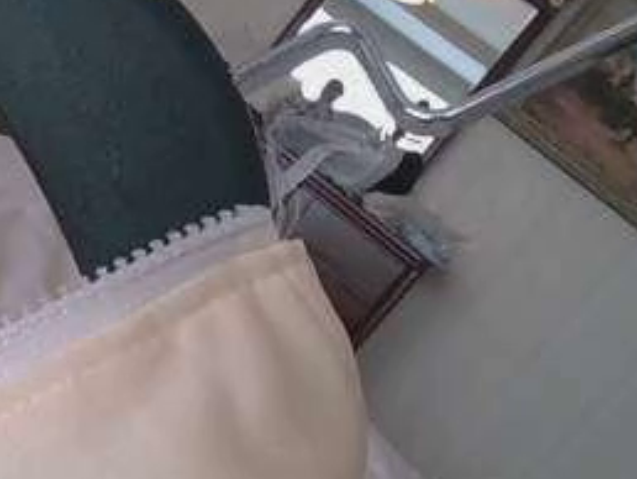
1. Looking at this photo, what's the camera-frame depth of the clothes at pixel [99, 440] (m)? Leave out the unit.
0.14
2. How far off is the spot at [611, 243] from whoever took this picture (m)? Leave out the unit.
3.51
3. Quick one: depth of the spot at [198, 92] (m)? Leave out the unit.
0.16
